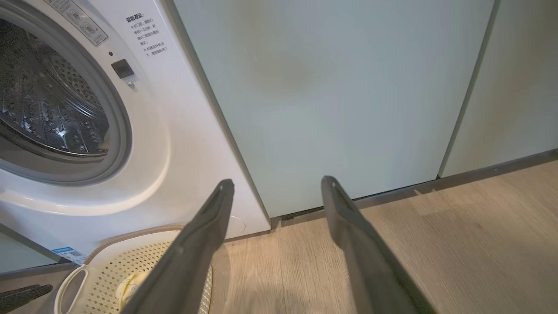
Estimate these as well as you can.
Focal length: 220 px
Prompt: What is the distance between the camera and the spot at pixel (133, 252)? Round it. Answer in a sentence.
Response: The depth is 53 centimeters.

Prompt: depth of the spot at pixel (212, 294)
Round it. Tell me briefly.
Response: About 50 centimeters.

Prompt: Tell me the distance from the camera to the spot at pixel (76, 100). Round it. Answer in a sentence.
Response: It's 62 centimeters away.

Prompt: Check whether the spot at pixel (298, 177) lies at a greater depth than the spot at pixel (338, 61).
Response: yes

